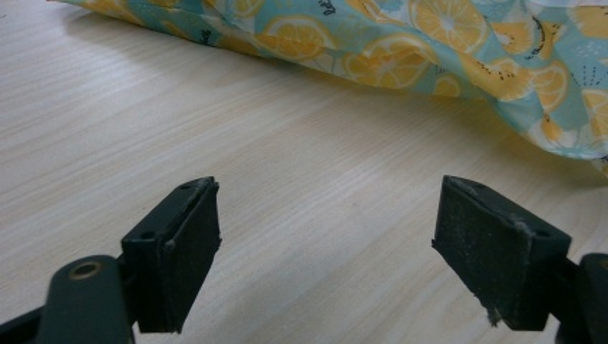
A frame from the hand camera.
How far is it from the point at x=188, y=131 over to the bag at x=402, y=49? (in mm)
Roughly 128 millimetres in a straight line.
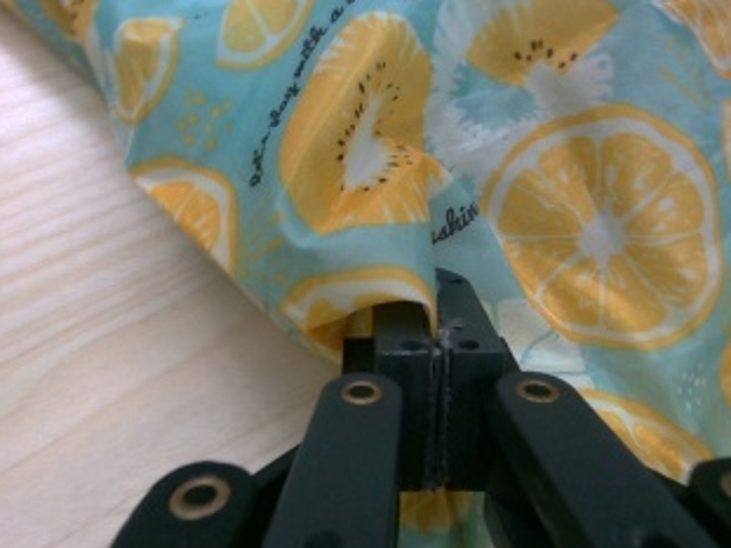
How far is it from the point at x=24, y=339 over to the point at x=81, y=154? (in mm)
Roughly 62 millimetres in a straight line.
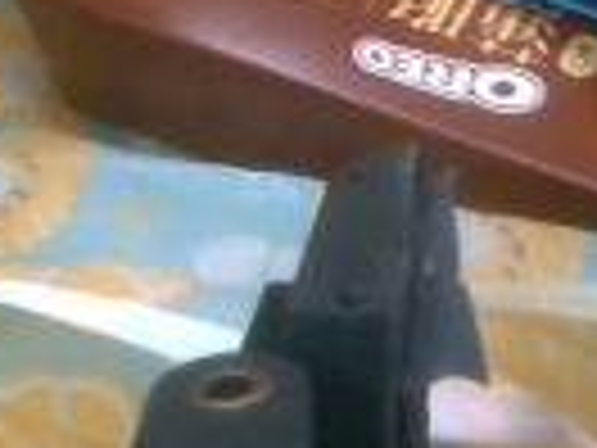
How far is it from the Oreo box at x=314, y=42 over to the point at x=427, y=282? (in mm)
Roughly 129 millimetres in a straight line.
